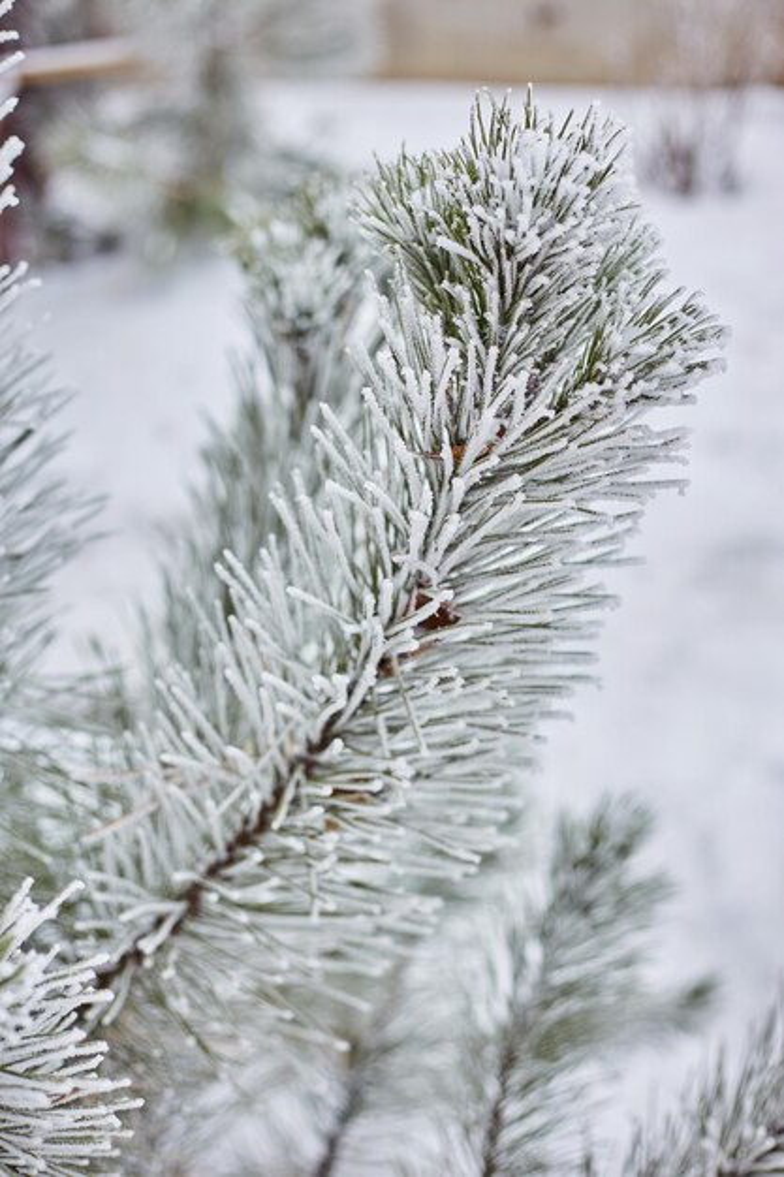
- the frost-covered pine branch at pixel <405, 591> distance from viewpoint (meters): 0.497
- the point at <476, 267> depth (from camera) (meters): 0.480
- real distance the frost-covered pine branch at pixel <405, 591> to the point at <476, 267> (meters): 0.092
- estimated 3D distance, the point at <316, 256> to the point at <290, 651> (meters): 0.125
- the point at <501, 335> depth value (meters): 0.481
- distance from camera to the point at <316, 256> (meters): 0.543
